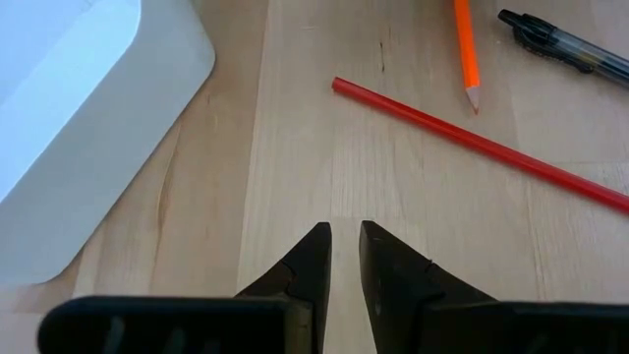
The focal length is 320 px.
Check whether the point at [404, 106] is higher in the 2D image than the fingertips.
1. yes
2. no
1.

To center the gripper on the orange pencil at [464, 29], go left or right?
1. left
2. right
2.

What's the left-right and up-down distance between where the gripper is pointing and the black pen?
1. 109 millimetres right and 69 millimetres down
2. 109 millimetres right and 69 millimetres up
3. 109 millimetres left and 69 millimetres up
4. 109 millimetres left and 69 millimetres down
2.

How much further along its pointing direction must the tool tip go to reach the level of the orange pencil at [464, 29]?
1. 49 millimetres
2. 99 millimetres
2.

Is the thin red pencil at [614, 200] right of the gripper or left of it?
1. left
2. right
2.

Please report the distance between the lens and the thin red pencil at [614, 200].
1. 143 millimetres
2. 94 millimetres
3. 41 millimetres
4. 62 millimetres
1.

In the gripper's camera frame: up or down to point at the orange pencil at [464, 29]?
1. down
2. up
2.

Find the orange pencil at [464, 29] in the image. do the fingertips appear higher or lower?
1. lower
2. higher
1.

